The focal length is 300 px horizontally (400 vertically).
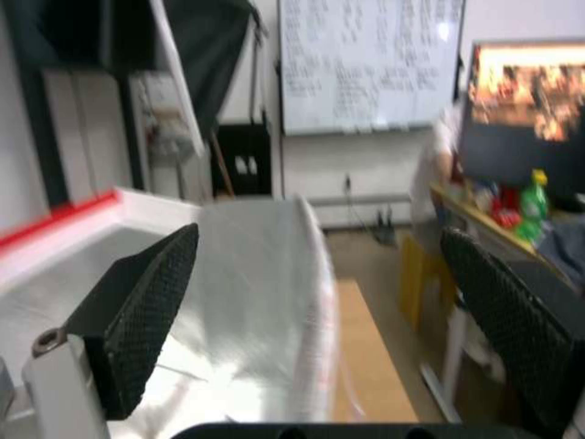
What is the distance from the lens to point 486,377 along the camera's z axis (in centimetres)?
151.3

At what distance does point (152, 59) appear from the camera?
1156mm

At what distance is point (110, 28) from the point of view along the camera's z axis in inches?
35.29

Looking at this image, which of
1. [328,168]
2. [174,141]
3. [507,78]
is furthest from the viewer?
[328,168]

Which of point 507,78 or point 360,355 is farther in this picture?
point 507,78

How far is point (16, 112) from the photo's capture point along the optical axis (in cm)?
72.0

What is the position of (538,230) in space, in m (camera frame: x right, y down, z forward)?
(0.728, 0.019, 0.871)

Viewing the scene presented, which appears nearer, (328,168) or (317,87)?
(317,87)

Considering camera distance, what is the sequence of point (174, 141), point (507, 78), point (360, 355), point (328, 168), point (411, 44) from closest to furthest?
point (360, 355) < point (507, 78) < point (174, 141) < point (411, 44) < point (328, 168)

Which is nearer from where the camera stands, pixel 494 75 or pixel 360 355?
pixel 360 355

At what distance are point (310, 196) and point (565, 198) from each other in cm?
203.6

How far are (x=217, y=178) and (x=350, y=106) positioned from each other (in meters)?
1.263

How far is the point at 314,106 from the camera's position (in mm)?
2335

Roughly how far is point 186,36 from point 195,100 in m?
0.170

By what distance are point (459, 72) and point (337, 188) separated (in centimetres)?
123.8

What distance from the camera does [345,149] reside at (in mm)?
2797

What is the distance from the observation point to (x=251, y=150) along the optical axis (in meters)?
2.652

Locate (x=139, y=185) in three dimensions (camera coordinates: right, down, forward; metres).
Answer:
(-0.670, -0.119, 1.288)

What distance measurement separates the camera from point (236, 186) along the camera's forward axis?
108.41 inches

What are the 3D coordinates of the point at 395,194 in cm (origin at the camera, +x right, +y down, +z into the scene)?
(102.3, -19.8, 295.5)

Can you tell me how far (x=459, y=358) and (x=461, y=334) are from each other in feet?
0.374

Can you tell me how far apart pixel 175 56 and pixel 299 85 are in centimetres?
137.4

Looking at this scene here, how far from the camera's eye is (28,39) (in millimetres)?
665
